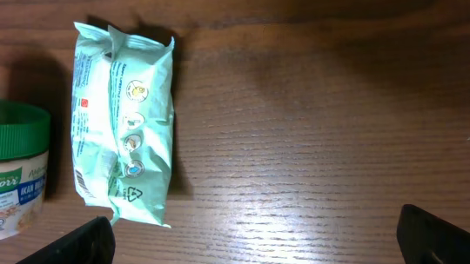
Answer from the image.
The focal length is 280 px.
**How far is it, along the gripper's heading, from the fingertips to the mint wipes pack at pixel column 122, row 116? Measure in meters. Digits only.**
0.086

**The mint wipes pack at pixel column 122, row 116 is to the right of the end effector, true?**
No

